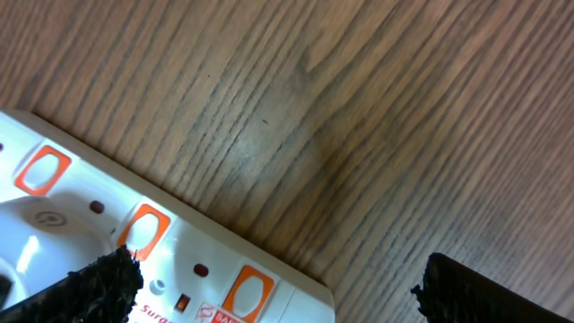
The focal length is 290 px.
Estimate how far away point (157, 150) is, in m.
0.151
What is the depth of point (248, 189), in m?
0.148
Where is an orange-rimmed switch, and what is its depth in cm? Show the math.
Location: (249, 292)
Opposite edges: (233, 285), (264, 303)
Size in pixels = sqrt((264 - 233)^2 + (303 - 285)^2) = 36 px
Real size ≈ 1.5 cm
Depth = focal length * real size / size in pixels = 290 * 1.5 / 36 = 12.1 cm
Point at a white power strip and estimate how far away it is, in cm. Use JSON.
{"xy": [216, 282], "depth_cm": 12.7}
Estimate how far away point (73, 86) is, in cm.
15.2
